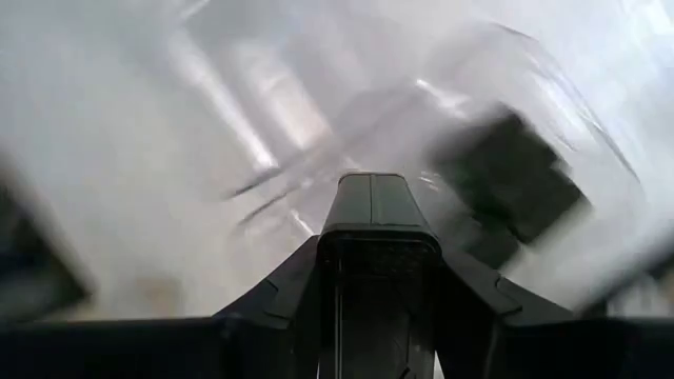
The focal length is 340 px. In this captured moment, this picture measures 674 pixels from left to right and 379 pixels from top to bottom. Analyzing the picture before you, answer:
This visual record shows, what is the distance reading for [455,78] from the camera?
0.337 m

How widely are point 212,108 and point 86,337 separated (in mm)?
332

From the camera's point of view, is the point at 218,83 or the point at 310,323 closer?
the point at 310,323

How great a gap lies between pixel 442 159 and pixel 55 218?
15.49 inches

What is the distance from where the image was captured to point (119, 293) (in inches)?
13.55

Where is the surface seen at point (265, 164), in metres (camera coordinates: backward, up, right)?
(-0.339, 0.026, -0.074)

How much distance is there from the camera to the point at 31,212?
339mm

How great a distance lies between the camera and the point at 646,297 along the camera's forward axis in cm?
33.5

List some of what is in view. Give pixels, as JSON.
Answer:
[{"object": "black boxy spice container", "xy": [510, 174]}]

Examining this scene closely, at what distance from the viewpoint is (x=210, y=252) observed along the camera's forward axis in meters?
0.343

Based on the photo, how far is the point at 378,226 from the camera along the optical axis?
0.080 metres

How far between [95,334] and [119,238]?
1.202 ft

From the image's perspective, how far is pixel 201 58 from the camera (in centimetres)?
33.4

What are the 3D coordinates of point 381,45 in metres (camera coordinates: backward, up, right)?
(-0.335, 0.143, 0.041)

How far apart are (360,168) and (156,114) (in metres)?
0.210

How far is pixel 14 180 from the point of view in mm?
339

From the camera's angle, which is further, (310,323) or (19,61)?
(19,61)
